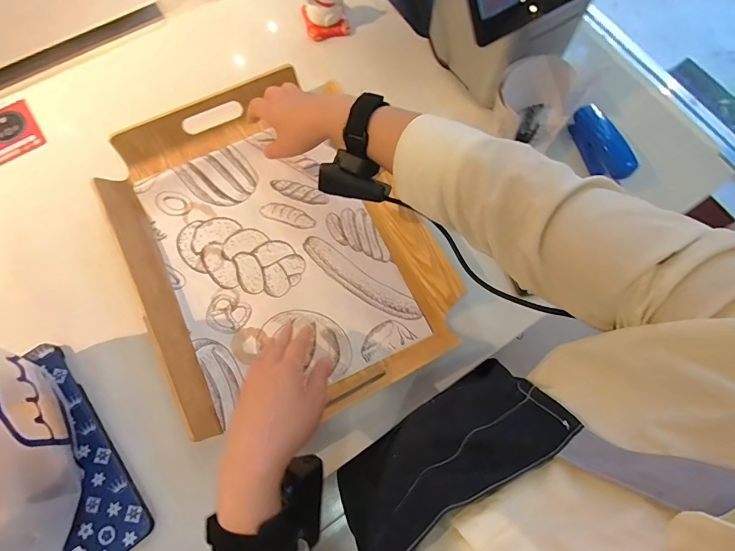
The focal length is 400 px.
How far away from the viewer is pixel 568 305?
0.284 meters

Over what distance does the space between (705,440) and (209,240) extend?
0.506 metres

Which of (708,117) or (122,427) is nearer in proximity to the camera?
(122,427)

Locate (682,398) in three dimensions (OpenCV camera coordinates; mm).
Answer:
(158, 62, 195)

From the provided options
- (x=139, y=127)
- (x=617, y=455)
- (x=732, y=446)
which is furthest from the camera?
(x=139, y=127)

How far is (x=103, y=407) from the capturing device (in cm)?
46.6

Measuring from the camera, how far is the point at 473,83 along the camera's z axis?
1.892ft

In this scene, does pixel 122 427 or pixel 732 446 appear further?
pixel 122 427

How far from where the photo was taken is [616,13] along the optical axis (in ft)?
6.213

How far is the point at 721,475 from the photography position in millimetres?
165

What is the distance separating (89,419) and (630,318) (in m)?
0.523

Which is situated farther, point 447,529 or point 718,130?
point 718,130

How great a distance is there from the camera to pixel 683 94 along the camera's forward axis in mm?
1409

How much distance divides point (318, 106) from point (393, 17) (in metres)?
0.312

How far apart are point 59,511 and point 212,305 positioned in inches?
9.32

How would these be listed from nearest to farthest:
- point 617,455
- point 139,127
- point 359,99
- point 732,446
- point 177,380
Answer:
1. point 732,446
2. point 617,455
3. point 359,99
4. point 177,380
5. point 139,127

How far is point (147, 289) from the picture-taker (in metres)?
0.472

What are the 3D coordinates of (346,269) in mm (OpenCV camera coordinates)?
(-25, -7, 504)

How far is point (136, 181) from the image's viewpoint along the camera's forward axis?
0.545m

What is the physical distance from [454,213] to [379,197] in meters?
0.087

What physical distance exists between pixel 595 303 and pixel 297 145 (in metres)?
0.321

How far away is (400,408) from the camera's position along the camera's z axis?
46.0 cm

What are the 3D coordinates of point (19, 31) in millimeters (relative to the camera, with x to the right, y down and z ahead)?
(-1413, -992, 1739)
